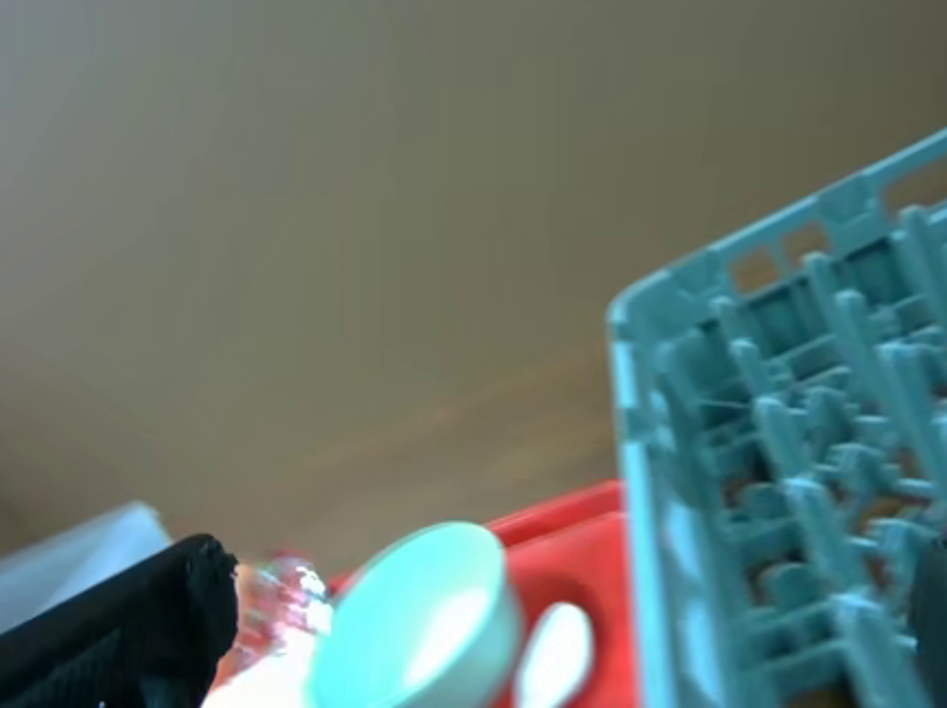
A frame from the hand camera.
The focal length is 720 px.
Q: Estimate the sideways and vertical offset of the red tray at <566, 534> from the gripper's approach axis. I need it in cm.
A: left by 0.5, down by 23.3
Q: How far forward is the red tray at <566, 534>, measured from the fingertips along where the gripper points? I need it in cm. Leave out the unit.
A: 26.5
